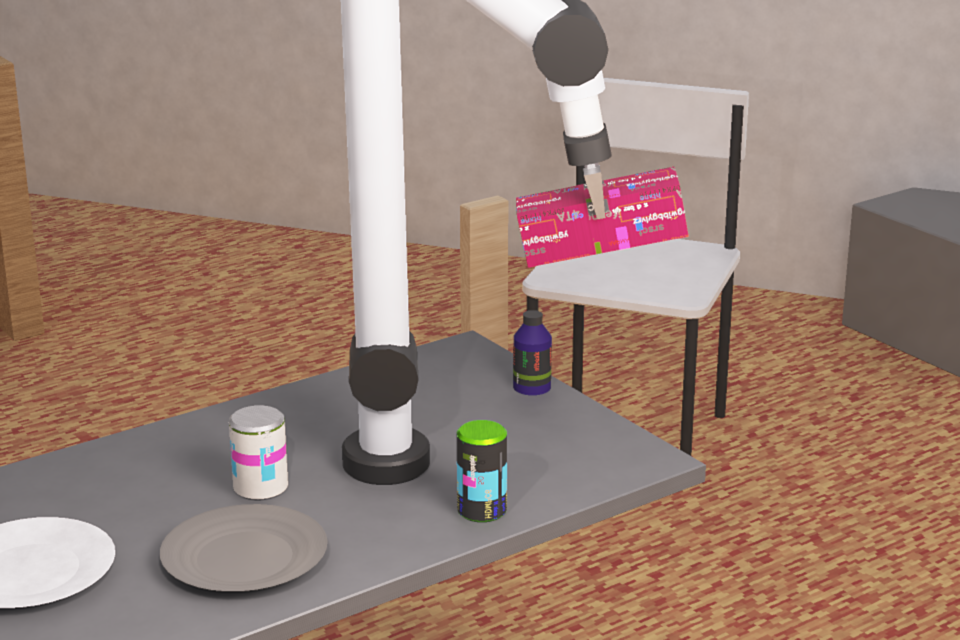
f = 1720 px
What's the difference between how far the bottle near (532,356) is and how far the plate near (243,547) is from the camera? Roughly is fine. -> 0.4 meters
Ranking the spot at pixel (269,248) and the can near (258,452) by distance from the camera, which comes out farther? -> the spot at pixel (269,248)
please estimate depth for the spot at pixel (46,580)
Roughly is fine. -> 2.1 meters
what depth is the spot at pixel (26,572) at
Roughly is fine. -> 2.1 meters
